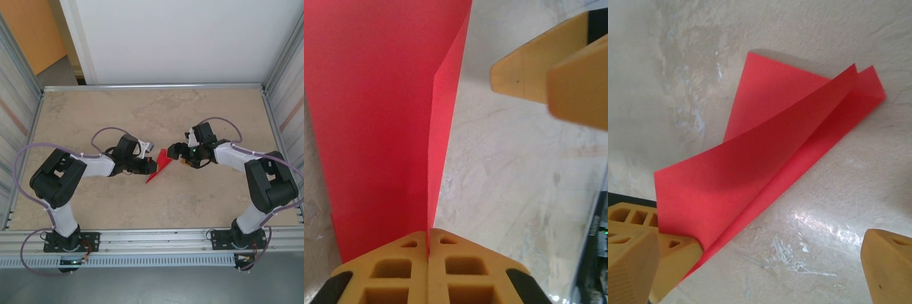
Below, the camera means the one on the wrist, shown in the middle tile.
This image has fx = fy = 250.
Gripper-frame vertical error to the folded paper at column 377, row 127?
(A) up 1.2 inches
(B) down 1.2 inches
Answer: (A) up 1.2 inches
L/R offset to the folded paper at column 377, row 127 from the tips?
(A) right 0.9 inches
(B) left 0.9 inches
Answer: (B) left 0.9 inches
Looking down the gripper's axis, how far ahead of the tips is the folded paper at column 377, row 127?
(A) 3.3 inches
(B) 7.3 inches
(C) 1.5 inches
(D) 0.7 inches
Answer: (C) 1.5 inches
